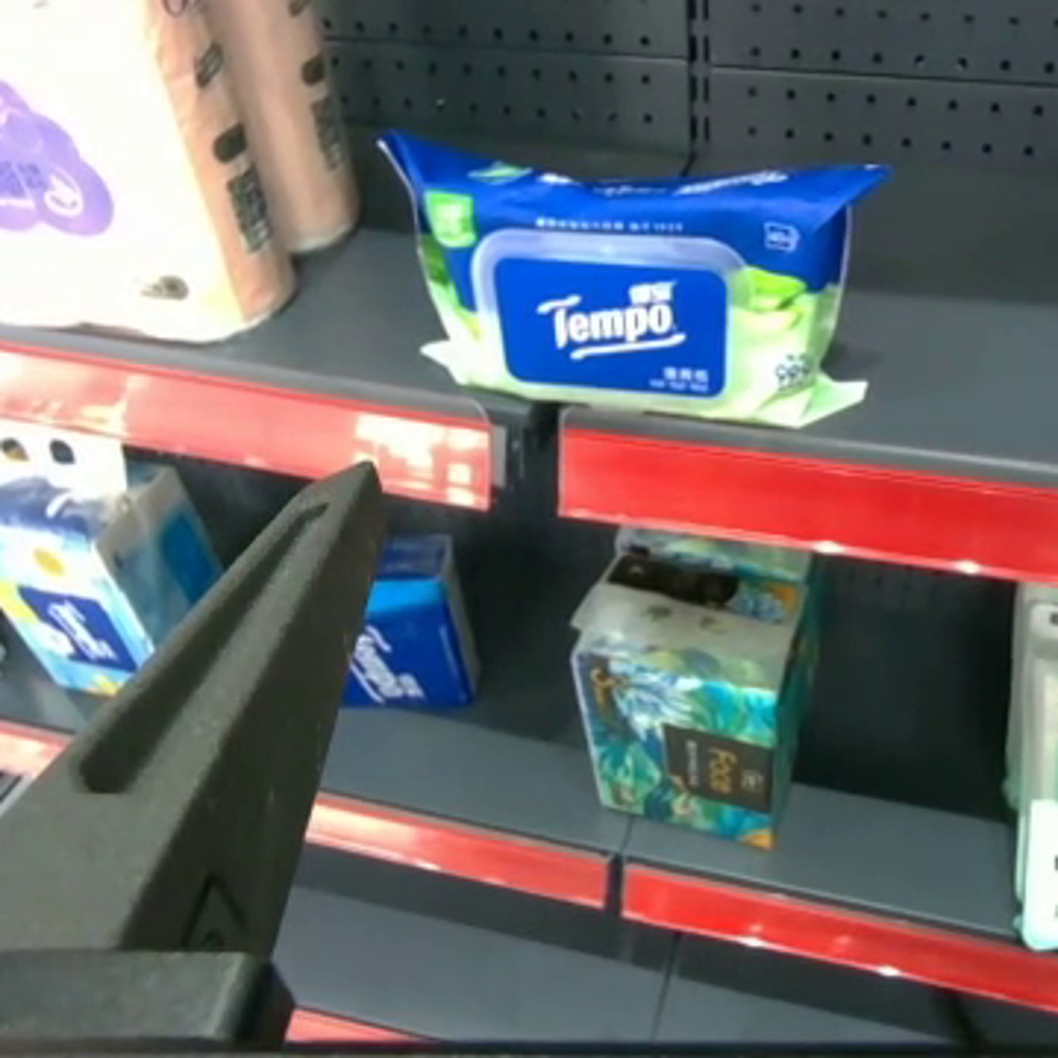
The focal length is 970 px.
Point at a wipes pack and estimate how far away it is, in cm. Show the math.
Location: (636, 295)
Opposite edges: (425, 268), (838, 296)
Size in pixels = √((838 - 425)² + (296 - 268)²) = 414 px
Actual size ≈ 17.1 cm
Depth = focal length · actual size / size in pixels = 970 · 17.1 / 414 = 40.1 cm
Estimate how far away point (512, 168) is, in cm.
39.6
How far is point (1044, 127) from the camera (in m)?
0.583
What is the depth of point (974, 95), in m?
0.579
